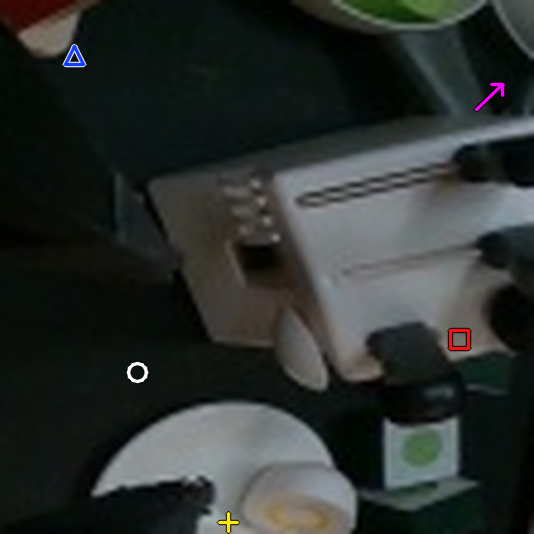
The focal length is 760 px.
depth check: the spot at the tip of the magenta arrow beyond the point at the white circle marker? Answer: yes
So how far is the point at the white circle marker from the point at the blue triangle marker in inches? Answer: Taking depth into account, the point at the white circle marker and the point at the blue triangle marker are 5.2 inches apart.
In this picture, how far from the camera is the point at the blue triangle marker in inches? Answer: In this image, the depth of the point at the blue triangle marker is roughly 12.7 inches.
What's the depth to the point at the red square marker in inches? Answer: The image puts the point at the red square marker at a depth of 9.2 inches.
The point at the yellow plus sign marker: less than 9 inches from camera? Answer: no
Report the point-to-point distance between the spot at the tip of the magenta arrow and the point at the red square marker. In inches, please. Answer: Measured in 3D, the distance from the spot at the tip of the magenta arrow to the point at the red square marker is 9.4 inches.
